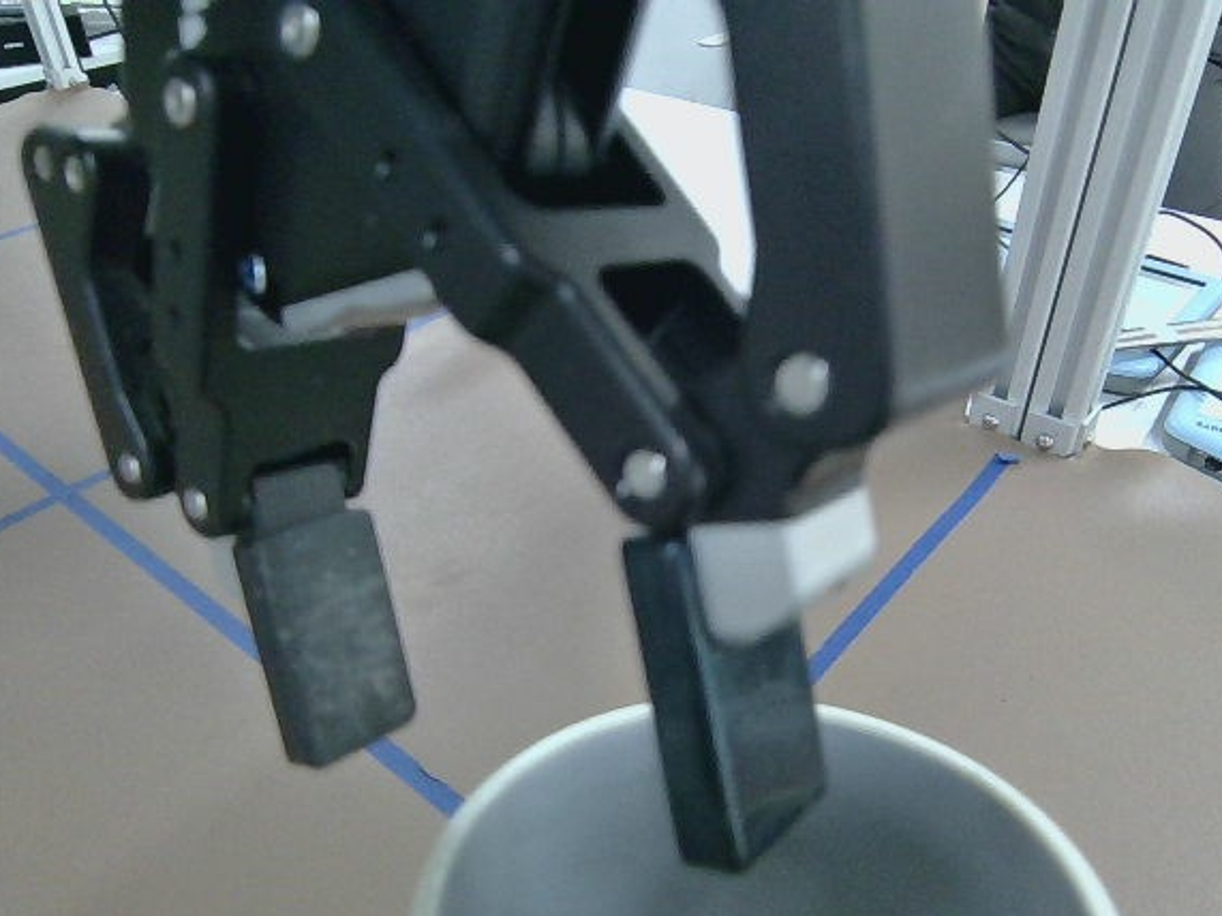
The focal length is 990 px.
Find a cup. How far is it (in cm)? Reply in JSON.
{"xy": [925, 899], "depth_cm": 15.8}
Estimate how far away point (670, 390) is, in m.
0.11
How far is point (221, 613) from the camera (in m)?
0.48
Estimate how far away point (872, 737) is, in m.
0.16
